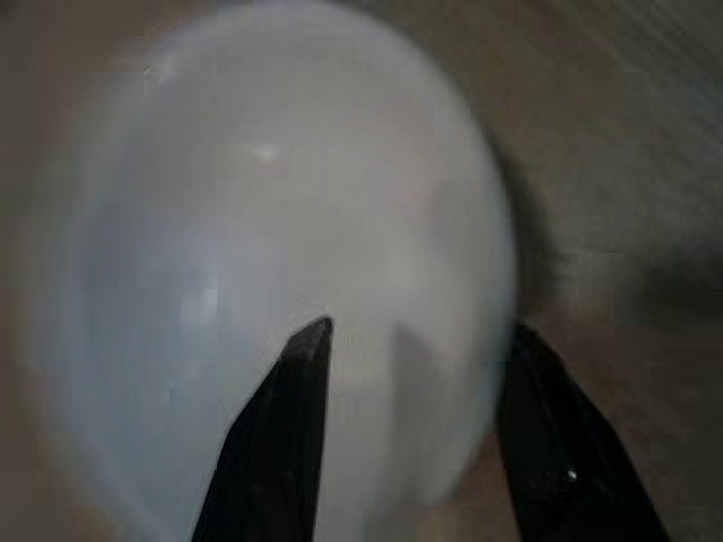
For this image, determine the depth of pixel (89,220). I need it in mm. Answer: 156
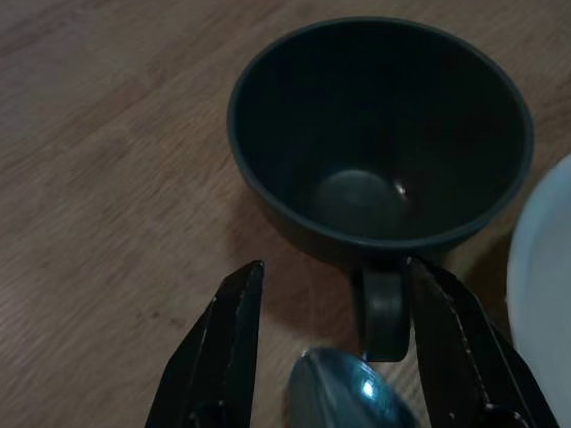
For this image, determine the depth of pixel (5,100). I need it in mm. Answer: 248
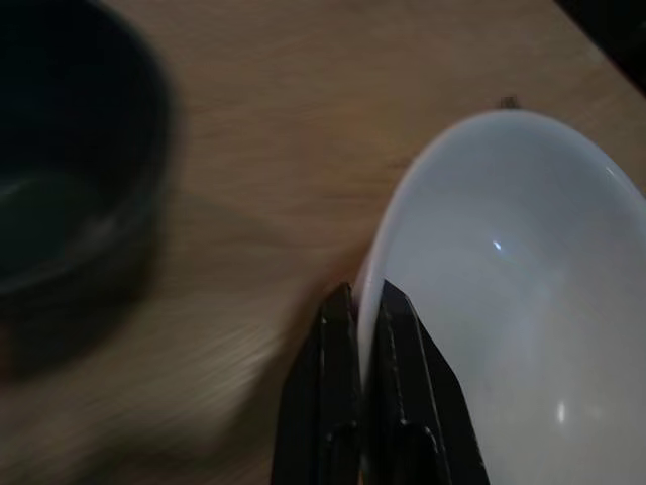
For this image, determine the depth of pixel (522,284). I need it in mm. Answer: 157
